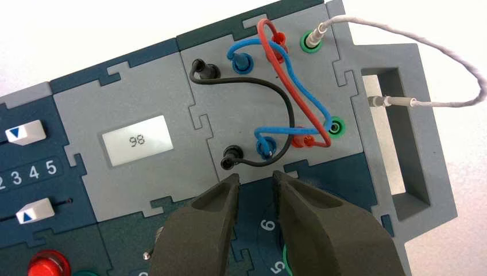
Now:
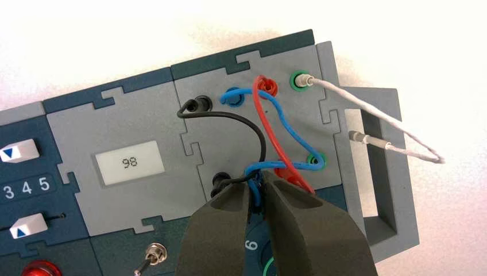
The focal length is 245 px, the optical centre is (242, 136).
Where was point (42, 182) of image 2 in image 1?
[49, 166]
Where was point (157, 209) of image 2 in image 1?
[165, 189]
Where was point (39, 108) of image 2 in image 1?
[46, 89]
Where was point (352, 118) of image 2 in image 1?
[369, 86]
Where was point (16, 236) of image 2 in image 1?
[22, 221]
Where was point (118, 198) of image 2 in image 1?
[126, 179]
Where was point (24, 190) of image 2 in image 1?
[32, 174]
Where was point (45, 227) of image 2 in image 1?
[51, 213]
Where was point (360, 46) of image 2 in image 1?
[371, 19]
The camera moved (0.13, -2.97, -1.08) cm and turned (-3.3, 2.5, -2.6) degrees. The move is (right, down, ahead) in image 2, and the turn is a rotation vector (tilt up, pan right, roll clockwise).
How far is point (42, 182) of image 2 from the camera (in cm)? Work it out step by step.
Same point in image 1: (49, 166)
Lens distortion: small
With the camera's turn undone = (49, 166) rotated by (3.3, -2.5, 2.6) degrees = (31, 143)
Shift in y = 143 - 182 = -39 px
Pixels from centre = 143 - 136 = 7 px
Depth = (focal length * move down - pixels from centre * move ahead) / shift = (245 * (-2.97) - 7 * (-1.08)) / (-39) = (-727.65 - (-7.56)) / (-39) = -720.09 / (-39) = 18.5 cm
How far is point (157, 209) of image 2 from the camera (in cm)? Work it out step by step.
Same point in image 1: (165, 189)
Lens distortion: small
With the camera's turn undone = (165, 189) rotated by (3.3, -2.5, 2.6) degrees = (152, 171)
Shift in y = 171 - 209 = -38 px
Pixels from centre = 171 - 136 = 35 px
Depth = (focal length * move down - pixels from centre * move ahead) / shift = (245 * (-2.97) - 35 * (-1.08)) / (-38) = (-727.65 - (-37.8)) / (-38) = -689.85 / (-38) = 18.2 cm
